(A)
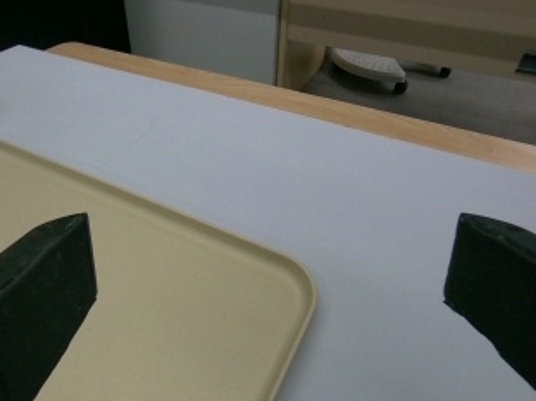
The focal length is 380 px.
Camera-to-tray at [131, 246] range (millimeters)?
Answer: 277
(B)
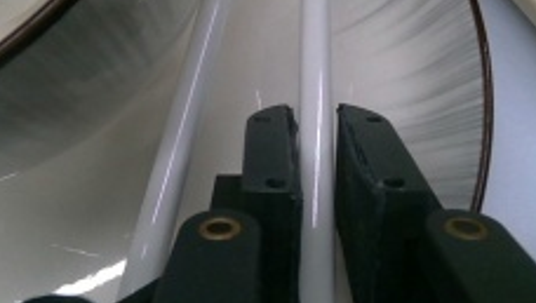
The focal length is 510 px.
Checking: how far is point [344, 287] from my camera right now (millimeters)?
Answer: 85
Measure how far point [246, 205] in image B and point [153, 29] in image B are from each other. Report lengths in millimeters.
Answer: 31
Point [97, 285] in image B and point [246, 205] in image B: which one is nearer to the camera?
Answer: point [246, 205] in image B
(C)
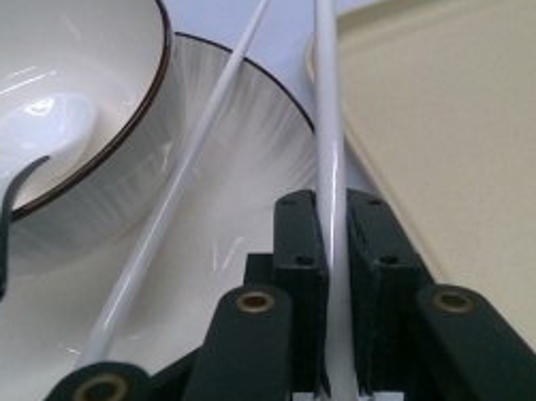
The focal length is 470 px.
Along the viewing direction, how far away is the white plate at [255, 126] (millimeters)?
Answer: 186
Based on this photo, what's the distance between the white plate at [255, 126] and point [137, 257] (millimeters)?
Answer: 67
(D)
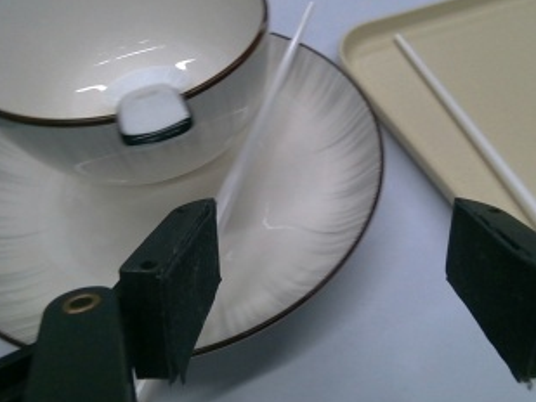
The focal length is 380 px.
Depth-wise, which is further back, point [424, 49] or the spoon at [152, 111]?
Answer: point [424, 49]
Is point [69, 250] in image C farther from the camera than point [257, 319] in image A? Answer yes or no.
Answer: no
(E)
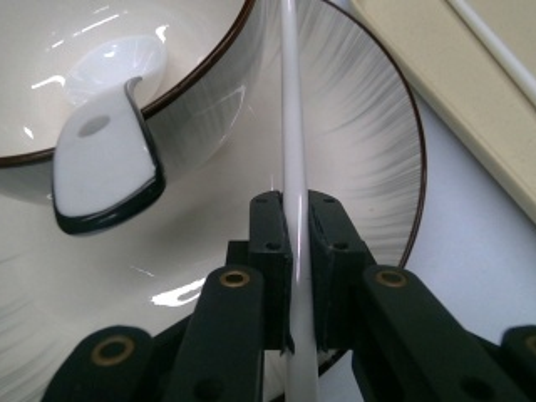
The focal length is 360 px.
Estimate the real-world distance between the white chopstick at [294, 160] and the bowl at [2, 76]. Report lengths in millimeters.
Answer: 108
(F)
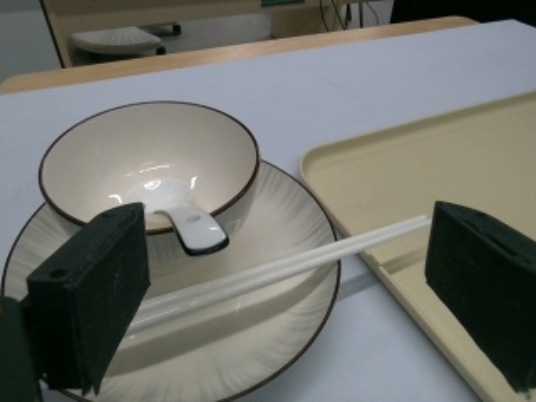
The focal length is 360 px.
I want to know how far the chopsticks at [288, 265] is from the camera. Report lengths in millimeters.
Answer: 193
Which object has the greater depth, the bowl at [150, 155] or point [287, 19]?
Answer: point [287, 19]
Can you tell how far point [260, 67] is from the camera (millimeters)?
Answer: 442
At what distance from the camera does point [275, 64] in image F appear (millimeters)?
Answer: 453
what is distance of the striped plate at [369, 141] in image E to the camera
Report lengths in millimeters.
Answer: 134
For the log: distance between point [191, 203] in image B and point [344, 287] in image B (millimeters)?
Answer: 41
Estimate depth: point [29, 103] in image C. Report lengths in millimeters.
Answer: 179
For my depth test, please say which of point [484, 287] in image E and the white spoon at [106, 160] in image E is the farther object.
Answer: point [484, 287] in image E
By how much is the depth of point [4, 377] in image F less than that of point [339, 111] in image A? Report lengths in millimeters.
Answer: 436
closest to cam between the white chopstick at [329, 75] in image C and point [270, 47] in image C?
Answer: white chopstick at [329, 75] in image C
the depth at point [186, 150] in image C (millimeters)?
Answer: 190
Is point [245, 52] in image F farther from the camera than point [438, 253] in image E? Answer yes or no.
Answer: yes
